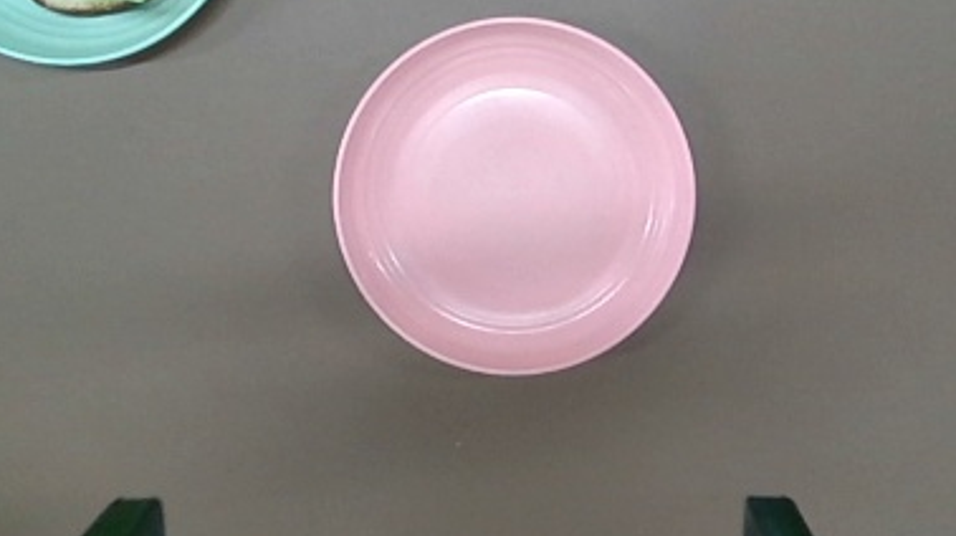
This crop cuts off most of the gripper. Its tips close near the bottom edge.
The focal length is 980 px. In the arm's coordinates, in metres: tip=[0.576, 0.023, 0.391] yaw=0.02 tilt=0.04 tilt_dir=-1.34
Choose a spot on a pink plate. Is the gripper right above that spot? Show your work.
Pink plate: pixel (514, 195)
Going straight down, the gripper lands at: (495, 171)
Offset right in the image ≈ 0.011 m
Offset up in the image ≈ -0.014 m
Image right, in the arm's axes = (cos(yaw), sin(yaw)) = (cos(0.02), sin(0.02)) = (1.000, 0.020)
Image up, in the arm's axes = (-sin(yaw), cos(yaw)) = (-0.020, 1.000)
Move = offset right × image right + offset up × image up = 0.011 × (1.000, 0.020) + (-0.014) × (-0.020, 1.000) = (0.011, -0.014) m
Goal = tip + move = (0.576, 0.023) + (0.011, -0.014) = (0.587, 0.009) m
Length of the move = √(0.011² + (-0.014)²) = 0.018 m
Lined up (within 0.02 m)? 0.018 < 0.02, so yes
